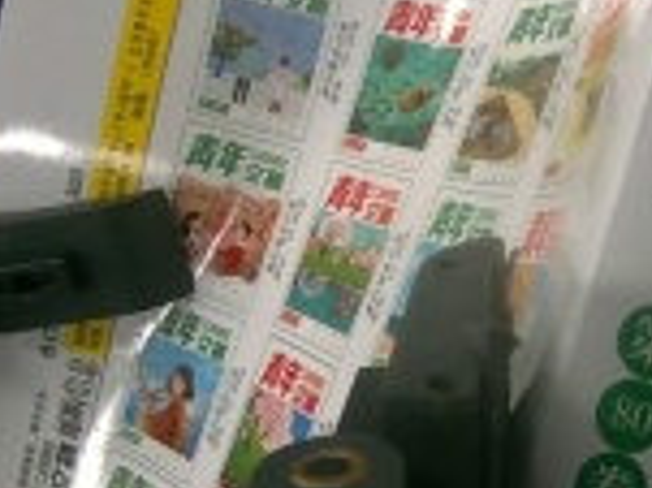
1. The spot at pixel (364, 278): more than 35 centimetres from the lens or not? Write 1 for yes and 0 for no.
0
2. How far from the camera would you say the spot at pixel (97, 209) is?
The camera is 19.5 centimetres from the spot at pixel (97, 209).
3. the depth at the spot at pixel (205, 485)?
20.5 centimetres from the camera.
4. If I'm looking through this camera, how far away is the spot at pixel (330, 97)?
The depth is 19.4 centimetres.
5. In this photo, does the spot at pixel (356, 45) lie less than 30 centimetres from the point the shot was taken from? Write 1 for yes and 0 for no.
1
